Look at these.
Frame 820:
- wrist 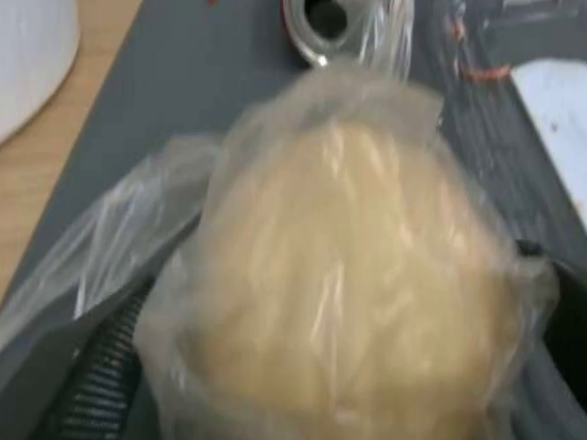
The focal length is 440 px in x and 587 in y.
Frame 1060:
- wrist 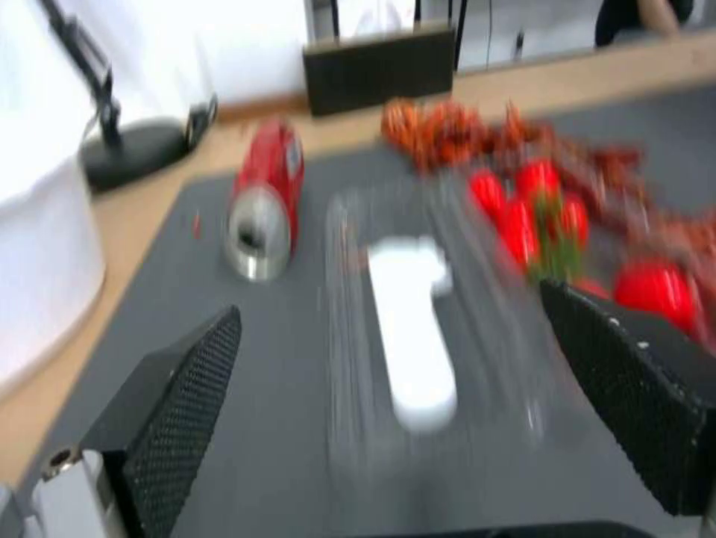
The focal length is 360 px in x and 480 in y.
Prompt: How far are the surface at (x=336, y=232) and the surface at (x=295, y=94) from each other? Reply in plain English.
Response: Roughly 387 mm in a straight line.

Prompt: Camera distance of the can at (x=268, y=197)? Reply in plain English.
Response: Somewhere near 293 mm.

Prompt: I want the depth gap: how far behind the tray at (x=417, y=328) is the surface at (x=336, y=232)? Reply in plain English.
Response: The surface at (x=336, y=232) sits 88 mm further back.

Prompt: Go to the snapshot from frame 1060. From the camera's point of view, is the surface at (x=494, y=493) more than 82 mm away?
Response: yes

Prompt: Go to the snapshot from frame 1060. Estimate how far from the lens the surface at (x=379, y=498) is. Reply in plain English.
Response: Somewhere near 173 mm.

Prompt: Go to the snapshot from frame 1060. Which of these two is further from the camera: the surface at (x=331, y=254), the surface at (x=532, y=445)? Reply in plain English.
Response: Probably the surface at (x=331, y=254).

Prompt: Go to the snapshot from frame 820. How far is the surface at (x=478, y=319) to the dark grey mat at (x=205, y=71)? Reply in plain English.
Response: Straight line: 187 mm.

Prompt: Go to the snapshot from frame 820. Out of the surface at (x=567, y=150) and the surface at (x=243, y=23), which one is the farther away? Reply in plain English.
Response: Farther: the surface at (x=243, y=23)

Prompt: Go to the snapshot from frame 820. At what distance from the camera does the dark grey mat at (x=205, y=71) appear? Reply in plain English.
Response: Roughly 245 mm.

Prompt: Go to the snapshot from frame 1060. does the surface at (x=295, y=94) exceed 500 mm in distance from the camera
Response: yes

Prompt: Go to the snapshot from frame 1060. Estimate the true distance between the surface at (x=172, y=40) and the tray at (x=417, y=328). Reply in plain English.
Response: Straight line: 613 mm.

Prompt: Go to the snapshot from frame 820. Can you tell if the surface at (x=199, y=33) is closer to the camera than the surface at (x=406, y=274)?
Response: no

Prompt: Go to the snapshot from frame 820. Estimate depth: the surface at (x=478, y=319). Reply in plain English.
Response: Approximately 101 mm.

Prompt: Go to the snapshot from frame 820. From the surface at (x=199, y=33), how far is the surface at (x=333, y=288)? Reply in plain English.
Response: Roughly 209 mm.

